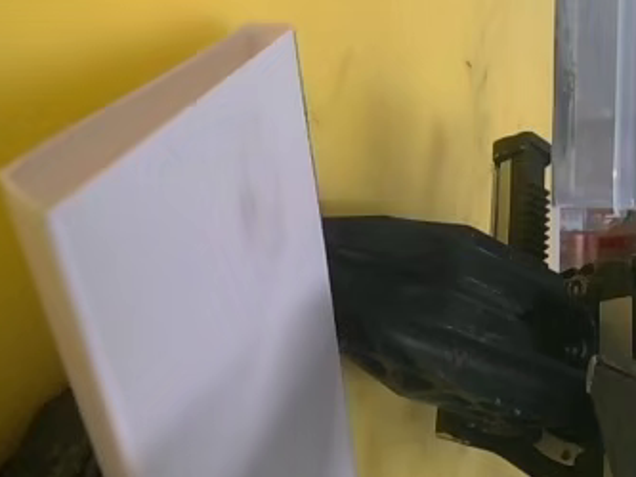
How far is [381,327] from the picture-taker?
11.7 cm

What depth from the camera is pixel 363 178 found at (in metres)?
0.146

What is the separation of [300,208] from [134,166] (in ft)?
0.121

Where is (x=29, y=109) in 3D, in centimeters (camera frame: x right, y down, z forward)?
(-2.7, -1.2, 7.1)

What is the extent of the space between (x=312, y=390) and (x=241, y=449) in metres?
0.025

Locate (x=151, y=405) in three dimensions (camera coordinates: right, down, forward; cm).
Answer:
(-1.3, 1.3, 5.9)

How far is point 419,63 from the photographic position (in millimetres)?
178

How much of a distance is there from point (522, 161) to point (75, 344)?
0.157 m

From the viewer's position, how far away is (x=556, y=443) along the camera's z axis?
0.482 feet

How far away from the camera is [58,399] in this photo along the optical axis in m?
0.069

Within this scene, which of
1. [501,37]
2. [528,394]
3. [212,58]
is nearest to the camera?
[212,58]

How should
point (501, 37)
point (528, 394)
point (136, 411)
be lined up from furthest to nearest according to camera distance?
1. point (501, 37)
2. point (528, 394)
3. point (136, 411)

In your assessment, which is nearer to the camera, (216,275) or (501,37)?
(216,275)

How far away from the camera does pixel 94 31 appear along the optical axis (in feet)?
0.260

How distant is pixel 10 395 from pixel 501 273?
0.298 feet

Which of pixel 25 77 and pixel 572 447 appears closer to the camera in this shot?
pixel 25 77

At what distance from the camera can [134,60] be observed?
8.5 centimetres

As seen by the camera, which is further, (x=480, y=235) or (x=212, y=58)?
(x=480, y=235)

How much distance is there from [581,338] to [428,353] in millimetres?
41

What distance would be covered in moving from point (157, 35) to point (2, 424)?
0.046 meters

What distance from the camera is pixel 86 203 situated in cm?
5.2

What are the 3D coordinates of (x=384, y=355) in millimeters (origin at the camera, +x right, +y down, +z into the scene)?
(11, 19, 119)

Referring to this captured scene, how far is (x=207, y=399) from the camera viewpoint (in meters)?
0.066
